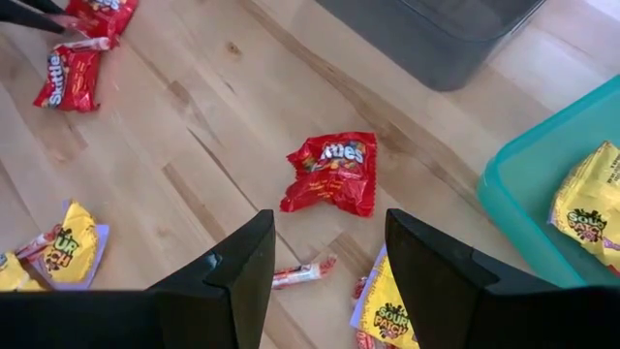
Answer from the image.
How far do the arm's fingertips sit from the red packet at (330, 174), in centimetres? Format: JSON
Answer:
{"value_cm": 12.8}
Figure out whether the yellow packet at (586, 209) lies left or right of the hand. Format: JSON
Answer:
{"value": "right"}
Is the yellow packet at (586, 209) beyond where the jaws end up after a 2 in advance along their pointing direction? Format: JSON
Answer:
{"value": true}
